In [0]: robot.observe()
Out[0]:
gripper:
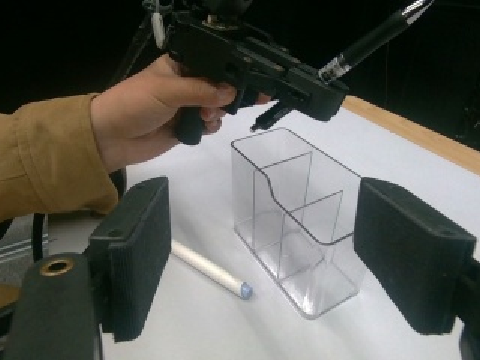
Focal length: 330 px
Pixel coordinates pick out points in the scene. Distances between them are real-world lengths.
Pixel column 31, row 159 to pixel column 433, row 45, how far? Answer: 160.4 centimetres
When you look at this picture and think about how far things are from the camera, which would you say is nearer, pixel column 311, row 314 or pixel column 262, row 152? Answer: Pixel column 311, row 314
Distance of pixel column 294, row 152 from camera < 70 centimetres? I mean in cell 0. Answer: Yes
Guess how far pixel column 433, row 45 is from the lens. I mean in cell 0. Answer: 140.0 centimetres
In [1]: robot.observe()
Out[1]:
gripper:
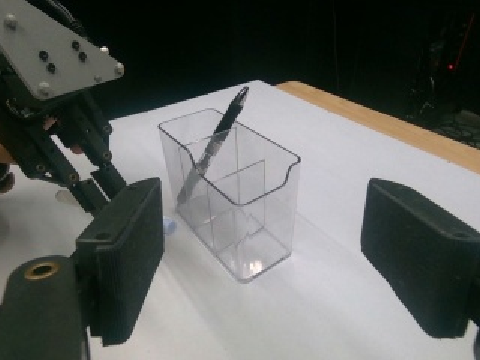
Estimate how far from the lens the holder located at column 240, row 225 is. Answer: 23.7 centimetres
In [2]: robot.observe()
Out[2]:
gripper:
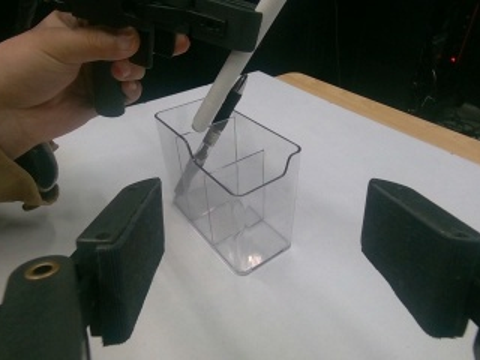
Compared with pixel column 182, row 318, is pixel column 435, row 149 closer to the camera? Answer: No
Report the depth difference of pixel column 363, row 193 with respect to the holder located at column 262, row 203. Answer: 11.8 centimetres
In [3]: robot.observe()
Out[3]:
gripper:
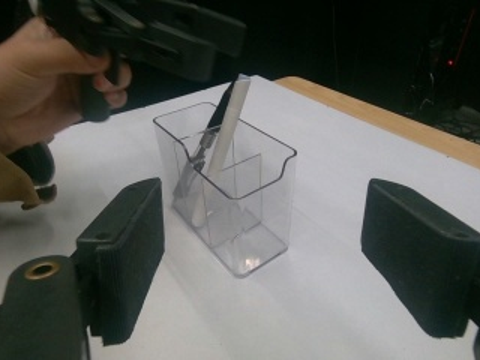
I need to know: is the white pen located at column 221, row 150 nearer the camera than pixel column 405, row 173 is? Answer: Yes
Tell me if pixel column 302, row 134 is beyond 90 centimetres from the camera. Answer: No
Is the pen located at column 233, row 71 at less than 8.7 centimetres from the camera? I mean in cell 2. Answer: No
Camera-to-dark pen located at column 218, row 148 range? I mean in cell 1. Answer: 29.8 centimetres
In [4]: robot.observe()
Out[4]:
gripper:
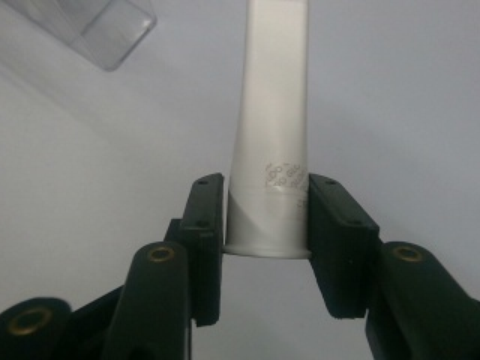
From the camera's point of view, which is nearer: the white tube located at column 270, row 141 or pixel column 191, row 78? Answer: The white tube located at column 270, row 141
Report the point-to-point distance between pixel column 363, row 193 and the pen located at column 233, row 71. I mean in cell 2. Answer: 21.4 centimetres
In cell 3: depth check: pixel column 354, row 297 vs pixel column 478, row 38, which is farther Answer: Pixel column 478, row 38
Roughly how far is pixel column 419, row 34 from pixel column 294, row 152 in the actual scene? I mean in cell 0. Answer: 140.0 centimetres
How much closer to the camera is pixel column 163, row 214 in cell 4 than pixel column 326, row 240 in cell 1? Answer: 9.9 centimetres
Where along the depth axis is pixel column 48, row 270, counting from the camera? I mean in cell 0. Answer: 6.2 centimetres
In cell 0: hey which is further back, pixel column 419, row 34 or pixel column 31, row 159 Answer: Pixel column 419, row 34
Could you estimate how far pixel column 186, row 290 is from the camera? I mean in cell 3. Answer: 26.6 centimetres
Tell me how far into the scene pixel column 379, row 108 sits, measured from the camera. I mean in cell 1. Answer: 166.4 centimetres
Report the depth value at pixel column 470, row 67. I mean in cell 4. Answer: 24.2 centimetres
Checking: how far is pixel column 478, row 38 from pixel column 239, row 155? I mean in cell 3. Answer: 194.1 centimetres
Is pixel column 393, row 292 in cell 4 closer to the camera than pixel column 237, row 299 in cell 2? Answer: Yes
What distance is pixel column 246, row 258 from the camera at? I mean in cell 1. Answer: 26.0 centimetres
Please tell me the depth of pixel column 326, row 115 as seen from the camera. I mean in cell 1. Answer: 54.4 centimetres
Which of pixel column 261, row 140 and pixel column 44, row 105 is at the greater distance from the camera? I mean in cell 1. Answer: Pixel column 261, row 140
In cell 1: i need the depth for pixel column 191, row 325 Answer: 24.6 centimetres
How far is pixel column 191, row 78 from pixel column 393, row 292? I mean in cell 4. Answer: 21.4 centimetres
